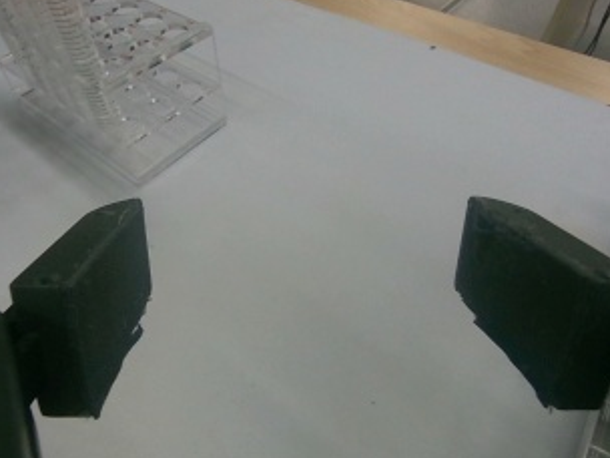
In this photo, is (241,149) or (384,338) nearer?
(384,338)

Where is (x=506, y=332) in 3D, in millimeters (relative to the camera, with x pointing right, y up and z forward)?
(39, -20, 88)

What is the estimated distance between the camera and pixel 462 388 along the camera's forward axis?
0.651 ft

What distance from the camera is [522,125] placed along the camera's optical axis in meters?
0.313

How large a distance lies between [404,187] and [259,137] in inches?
4.05

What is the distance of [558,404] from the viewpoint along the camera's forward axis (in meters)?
0.079

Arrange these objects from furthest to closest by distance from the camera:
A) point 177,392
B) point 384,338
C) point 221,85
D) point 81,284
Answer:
1. point 221,85
2. point 384,338
3. point 177,392
4. point 81,284

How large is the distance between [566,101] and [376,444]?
11.21 inches

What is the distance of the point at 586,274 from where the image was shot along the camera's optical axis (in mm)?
72

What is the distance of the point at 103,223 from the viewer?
0.272 ft

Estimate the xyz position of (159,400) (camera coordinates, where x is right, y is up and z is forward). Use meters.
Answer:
(-0.065, -0.077, 0.190)

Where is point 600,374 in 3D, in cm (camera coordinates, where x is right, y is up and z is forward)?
(4.9, -2.4, 7.6)

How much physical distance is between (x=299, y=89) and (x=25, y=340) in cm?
30.1

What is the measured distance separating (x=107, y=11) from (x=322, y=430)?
0.895 feet

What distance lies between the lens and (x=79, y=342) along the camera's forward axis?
6.7 centimetres

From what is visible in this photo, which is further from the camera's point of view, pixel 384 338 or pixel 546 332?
pixel 384 338

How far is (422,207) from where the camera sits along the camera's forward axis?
0.264 metres

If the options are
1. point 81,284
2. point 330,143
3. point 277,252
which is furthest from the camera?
point 330,143

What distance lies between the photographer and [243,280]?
0.230m

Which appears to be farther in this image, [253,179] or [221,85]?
[221,85]

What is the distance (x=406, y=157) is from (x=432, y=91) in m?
0.079

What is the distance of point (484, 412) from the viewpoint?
19.2 cm

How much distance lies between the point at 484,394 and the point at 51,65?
28.4 cm
